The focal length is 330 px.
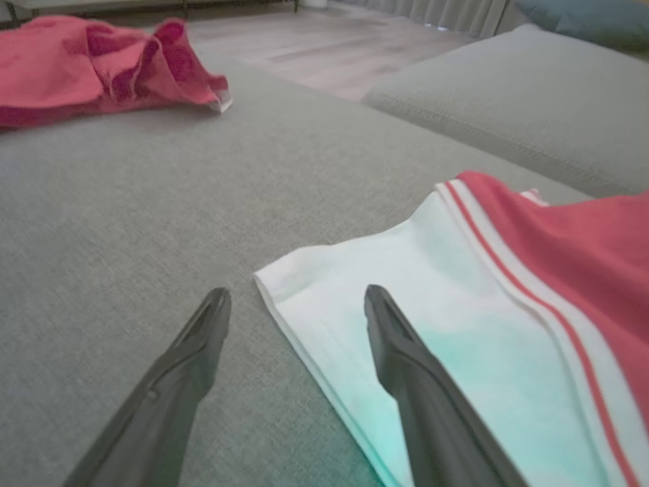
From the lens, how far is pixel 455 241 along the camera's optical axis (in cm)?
16.2

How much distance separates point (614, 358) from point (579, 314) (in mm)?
18

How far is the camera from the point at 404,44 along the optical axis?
245.5 cm

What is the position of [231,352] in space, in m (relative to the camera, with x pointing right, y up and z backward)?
(-0.034, -0.040, -0.116)

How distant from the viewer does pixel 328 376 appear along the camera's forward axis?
0.373 feet

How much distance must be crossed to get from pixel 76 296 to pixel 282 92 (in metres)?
0.272

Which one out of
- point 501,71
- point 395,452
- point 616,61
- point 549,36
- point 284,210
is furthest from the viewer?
point 549,36

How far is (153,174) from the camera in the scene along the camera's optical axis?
0.190m

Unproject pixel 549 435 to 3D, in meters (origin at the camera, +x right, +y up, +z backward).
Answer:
(0.070, -0.060, -0.104)

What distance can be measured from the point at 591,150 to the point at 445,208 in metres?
0.385

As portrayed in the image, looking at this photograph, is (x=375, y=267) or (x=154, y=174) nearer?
(x=375, y=267)

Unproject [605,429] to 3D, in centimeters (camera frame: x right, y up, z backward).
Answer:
(8.6, -5.7, -10.2)

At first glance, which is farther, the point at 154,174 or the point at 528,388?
the point at 154,174

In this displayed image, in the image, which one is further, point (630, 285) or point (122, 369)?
point (630, 285)

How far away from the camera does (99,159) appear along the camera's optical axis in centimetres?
19.5

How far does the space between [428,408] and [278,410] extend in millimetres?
55

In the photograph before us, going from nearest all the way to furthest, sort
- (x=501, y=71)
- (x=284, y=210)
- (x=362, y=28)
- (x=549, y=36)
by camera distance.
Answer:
(x=284, y=210) < (x=501, y=71) < (x=549, y=36) < (x=362, y=28)

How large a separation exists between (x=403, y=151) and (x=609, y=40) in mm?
1423

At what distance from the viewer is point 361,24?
2781mm

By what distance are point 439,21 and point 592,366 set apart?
12.706ft

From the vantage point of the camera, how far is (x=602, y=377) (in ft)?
0.368

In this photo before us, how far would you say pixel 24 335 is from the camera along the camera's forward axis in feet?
0.363

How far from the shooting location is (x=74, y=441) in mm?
89
